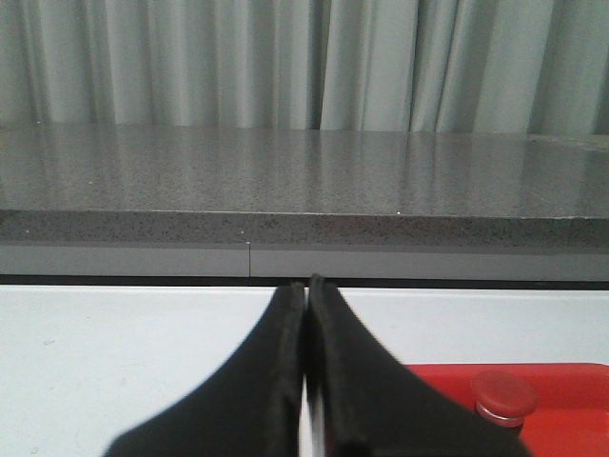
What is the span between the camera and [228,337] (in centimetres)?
47.3

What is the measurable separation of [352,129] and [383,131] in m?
0.071

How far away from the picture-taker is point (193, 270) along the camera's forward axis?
0.574 m

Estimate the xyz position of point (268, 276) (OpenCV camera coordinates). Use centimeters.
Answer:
(-4.6, 8.7, 58.3)

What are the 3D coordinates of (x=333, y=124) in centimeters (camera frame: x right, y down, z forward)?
(6.3, -18.6, 104.2)

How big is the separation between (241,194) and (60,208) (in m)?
0.210

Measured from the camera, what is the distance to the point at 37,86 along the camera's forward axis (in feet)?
3.441

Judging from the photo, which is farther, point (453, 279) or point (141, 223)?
point (453, 279)

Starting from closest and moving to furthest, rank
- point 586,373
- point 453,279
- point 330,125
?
point 586,373 → point 453,279 → point 330,125

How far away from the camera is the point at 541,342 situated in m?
0.475

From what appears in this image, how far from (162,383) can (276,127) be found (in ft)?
2.494

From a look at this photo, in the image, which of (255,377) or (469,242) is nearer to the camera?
(255,377)

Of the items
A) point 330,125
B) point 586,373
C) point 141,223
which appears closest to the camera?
point 586,373

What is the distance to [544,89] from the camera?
1023mm

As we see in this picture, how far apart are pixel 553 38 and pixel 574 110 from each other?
0.160m

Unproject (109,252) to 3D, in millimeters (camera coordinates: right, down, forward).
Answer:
(-233, 54, 560)

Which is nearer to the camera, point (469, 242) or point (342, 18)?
point (469, 242)

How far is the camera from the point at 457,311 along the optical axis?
528 mm

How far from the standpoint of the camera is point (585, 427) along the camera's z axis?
14.37 inches

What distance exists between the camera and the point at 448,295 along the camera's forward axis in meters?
0.562

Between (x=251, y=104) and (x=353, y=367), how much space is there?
3.297 ft

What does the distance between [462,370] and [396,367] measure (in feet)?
1.128

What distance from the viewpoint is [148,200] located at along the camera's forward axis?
1.892ft
